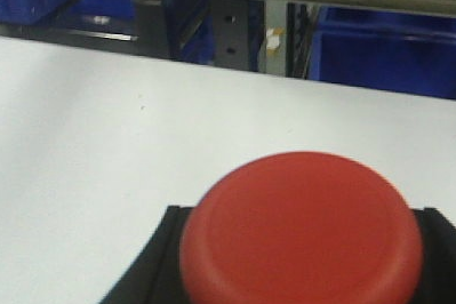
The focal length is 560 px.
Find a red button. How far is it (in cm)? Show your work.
Pixel: (302, 253)
Opposite edges: (180, 253), (422, 253)
Size in pixels = 422 − 180 = 242 px
True size ≈ 3.9 cm
Distance = focal length × true size ÷ size in pixels = 560 × 3.9 ÷ 242 = 9.0 cm
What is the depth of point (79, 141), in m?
0.466
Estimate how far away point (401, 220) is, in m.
0.095
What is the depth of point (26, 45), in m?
0.563
